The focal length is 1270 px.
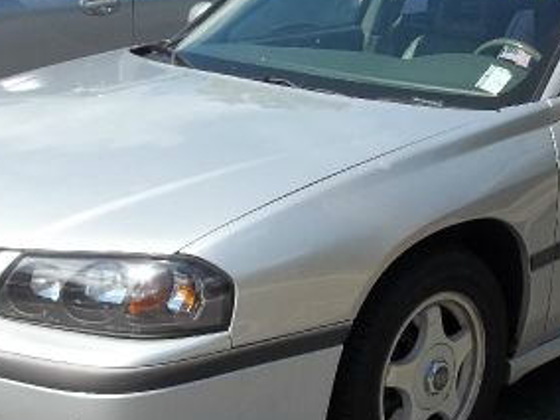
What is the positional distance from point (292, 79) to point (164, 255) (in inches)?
51.1

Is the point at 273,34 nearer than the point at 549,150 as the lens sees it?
No

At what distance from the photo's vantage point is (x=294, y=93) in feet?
12.9

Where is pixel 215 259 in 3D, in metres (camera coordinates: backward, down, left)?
(-2.96, 0.11, 0.15)

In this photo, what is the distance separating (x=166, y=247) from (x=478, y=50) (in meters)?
1.53

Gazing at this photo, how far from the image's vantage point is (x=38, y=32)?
606cm

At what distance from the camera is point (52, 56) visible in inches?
242

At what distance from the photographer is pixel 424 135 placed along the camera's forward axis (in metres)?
3.53

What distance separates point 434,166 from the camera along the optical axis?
344cm

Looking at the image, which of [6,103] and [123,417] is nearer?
[123,417]

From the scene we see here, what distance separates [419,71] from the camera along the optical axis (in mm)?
4022

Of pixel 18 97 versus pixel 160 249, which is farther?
pixel 18 97

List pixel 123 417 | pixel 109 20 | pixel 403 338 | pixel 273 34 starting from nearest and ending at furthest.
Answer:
1. pixel 123 417
2. pixel 403 338
3. pixel 273 34
4. pixel 109 20

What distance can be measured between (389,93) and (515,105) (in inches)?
15.3

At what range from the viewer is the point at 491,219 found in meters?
3.58

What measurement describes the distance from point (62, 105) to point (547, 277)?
5.13 feet

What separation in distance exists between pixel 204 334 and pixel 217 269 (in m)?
0.15

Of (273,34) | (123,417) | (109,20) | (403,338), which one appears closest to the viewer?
(123,417)

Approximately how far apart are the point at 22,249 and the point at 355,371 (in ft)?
2.93

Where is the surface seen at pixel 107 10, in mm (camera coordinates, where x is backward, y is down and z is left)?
(-6316, -968, 835)

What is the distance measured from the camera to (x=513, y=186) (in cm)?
361

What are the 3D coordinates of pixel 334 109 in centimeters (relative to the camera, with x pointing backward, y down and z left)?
(-374, -29, -16)

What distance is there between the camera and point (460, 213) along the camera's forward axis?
344 centimetres
